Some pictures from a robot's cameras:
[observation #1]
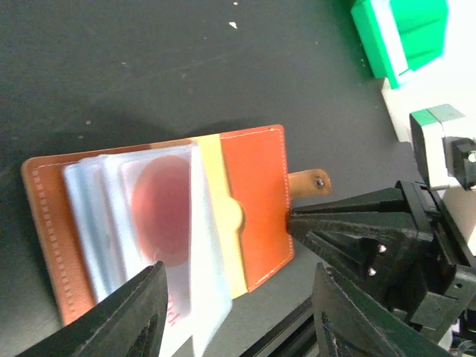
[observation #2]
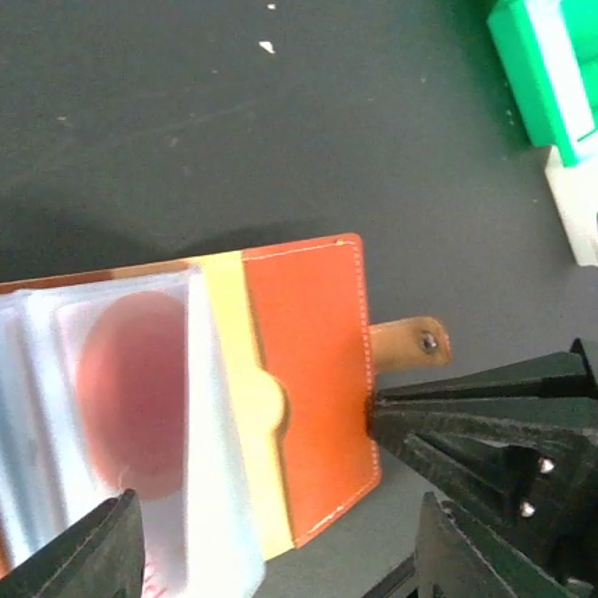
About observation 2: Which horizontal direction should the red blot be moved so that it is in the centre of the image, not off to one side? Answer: right
